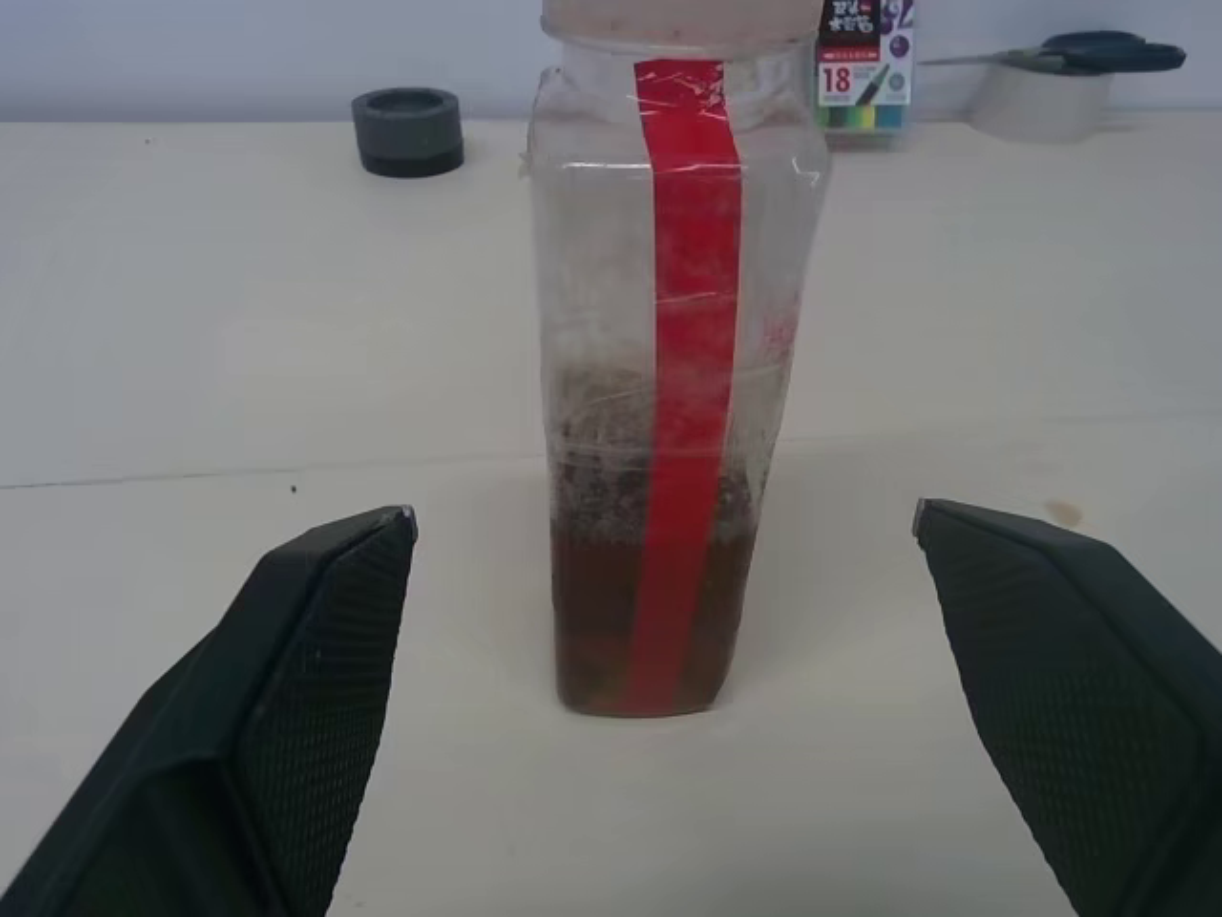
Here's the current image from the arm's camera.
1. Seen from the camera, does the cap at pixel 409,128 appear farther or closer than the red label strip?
farther
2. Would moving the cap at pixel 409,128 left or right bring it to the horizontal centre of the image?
right
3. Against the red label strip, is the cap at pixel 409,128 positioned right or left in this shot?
left
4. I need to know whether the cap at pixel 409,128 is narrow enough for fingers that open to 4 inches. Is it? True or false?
True.
